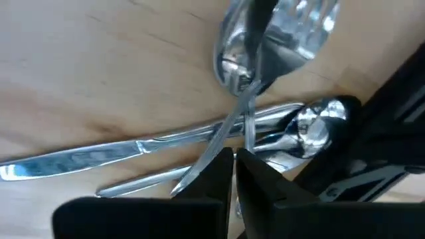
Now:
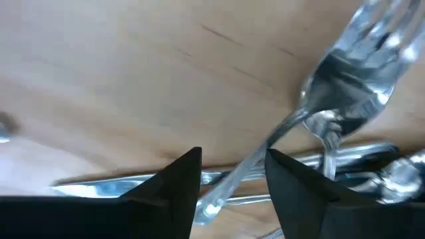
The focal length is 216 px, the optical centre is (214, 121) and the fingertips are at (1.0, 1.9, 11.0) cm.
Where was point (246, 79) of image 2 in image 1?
[162, 45]
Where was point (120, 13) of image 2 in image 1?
out of view
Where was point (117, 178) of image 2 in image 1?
[46, 154]
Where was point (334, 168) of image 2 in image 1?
[254, 130]
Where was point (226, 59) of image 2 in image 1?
[141, 26]
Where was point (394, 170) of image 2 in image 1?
[309, 127]
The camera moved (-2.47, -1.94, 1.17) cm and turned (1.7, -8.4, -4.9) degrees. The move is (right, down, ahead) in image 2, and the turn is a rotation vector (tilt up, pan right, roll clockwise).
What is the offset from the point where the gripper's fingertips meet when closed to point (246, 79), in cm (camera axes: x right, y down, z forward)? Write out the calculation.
Same point in image 1: (162, 45)
Lens distortion: small
Corrected for the turn = (162, 45) rotated by (-1.7, 8.4, 4.9) degrees = (201, 51)
Disparity in x = 201 - 246 = -45 px
Pixels from centre = 201 - 214 = -13 px
Depth = (focal length · move right - pixels from centre · move ahead) / disparity = (216 · (-2.47) - (-13) · 1.17) / (-45) = (-533.52 - (-15.21)) / (-45) = -518.31 / (-45) = 11.5 cm
Right of the camera = (x - centre x) · depth / focal length = (246 - 214) · 11.5 / 216 = 1.7 cm
Down from the camera = (y - centre y) · depth / focal length = (79 - 121) · 11.5 / 216 = -2.2 cm
Offset = (right, down, depth) - fingertips = (1.7, -2.2, 11.5) - (1.0, 1.9, 11.0) = (0.7, -4.1, 0.5) cm
Between the fingers? no
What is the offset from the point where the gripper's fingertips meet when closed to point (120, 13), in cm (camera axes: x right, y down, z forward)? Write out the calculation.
Same point in image 1: out of view, so can't triangulate
Estimated depth ≈ 9.7 cm
Right of the camera = (x - centre x) · depth / focal length = (120 - 214) · 9.7 / 216 = -4.2 cm
Down from the camera = (y - centre y) · depth / focal length = (13 - 121) · 9.7 / 216 = -4.8 cm
Offset = (right, down, depth) - fingertips = (-4.2, -4.8, 9.7) - (1.0, 1.9, 11.0) = (-5.2, -6.7, -1.3) cm
Between the fingers? no
